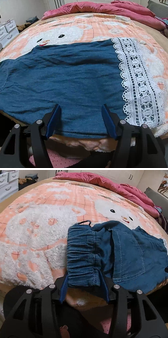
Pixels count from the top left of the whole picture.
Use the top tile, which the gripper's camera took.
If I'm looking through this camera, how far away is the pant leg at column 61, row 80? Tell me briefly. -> That's 13.7 centimetres.
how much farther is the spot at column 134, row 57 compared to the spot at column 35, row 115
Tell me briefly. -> By about 2.9 centimetres.
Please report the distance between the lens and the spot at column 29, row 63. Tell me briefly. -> Around 16.6 centimetres.
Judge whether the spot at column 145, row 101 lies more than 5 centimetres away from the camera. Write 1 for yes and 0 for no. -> 1
